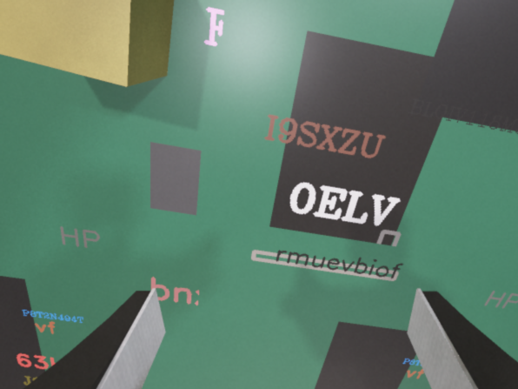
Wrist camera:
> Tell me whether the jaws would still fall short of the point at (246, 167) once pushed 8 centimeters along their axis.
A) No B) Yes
B) Yes
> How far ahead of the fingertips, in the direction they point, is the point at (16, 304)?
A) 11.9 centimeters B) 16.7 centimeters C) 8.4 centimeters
B) 16.7 centimeters
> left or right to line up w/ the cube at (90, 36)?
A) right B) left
B) left
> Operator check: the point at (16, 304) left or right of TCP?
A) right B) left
B) left
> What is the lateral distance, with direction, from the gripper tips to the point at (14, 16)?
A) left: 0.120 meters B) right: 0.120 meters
A) left: 0.120 meters
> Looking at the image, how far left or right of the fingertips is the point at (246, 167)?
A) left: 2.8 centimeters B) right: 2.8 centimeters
A) left: 2.8 centimeters
